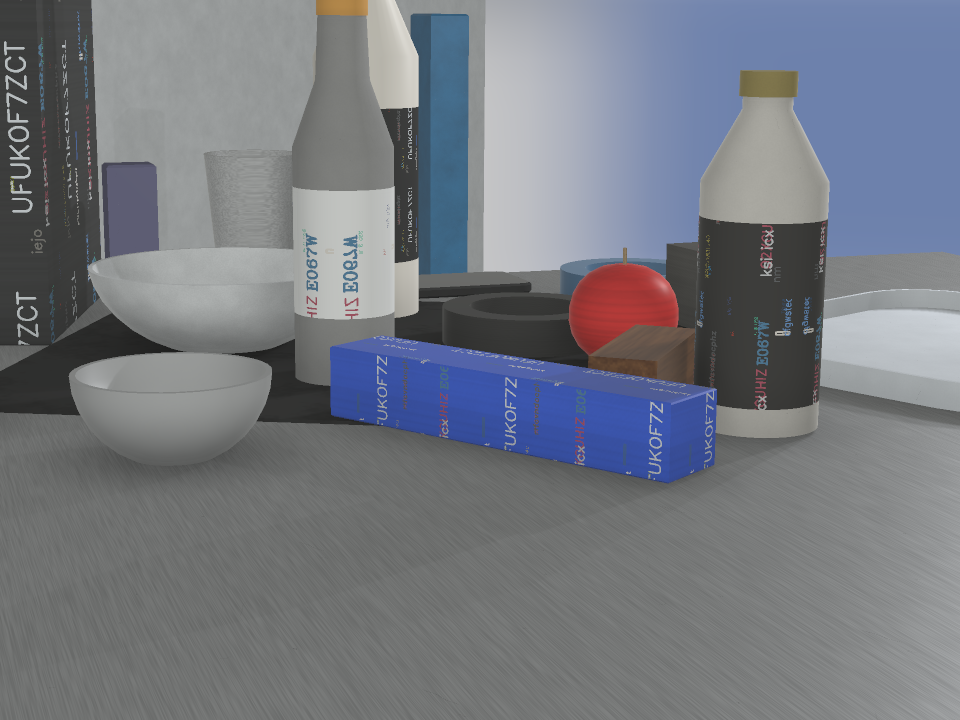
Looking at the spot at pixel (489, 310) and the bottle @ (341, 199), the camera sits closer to the bottle @ (341, 199).
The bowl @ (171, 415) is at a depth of 30.9 inches.
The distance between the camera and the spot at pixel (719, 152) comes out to 34.3 inches.
